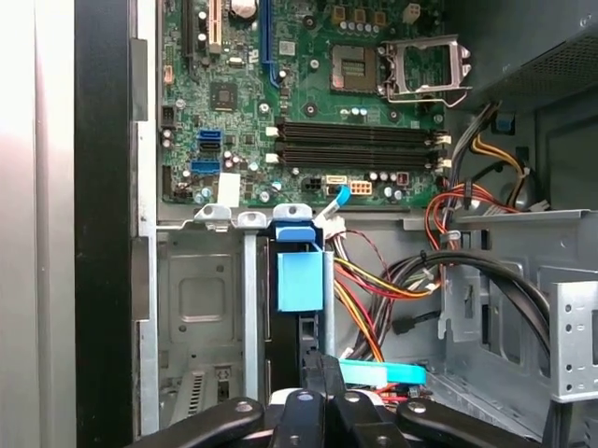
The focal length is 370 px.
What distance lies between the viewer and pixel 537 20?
0.794 feet

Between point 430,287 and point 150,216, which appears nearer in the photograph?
point 150,216

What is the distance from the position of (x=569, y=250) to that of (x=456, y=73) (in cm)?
17.4

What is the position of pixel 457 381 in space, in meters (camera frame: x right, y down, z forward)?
(0.134, 0.129, 0.310)

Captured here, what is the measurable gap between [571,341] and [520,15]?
219mm

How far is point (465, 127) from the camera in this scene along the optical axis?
34.4 centimetres

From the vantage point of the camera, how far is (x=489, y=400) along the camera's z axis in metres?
0.273

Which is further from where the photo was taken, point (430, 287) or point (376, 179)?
point (376, 179)

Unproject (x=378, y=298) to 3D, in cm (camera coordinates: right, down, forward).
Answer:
(6.1, 5.3, 28.1)

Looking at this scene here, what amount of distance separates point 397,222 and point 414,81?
0.125 metres

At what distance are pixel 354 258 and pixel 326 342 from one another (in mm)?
162

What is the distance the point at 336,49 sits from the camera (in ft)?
1.020

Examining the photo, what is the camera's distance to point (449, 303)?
28.5 cm

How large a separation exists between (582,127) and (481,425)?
0.325 metres

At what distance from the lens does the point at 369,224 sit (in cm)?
33.0

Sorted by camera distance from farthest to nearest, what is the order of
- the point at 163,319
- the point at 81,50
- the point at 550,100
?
the point at 550,100
the point at 163,319
the point at 81,50

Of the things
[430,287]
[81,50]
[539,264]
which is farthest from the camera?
[430,287]

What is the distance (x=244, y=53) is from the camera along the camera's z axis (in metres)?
0.298

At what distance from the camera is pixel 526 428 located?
0.765 ft

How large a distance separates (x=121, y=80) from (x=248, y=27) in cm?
20.0

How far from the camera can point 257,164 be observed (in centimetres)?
29.6

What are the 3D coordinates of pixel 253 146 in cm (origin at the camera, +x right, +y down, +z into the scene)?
(-3.7, -6.7, 29.8)
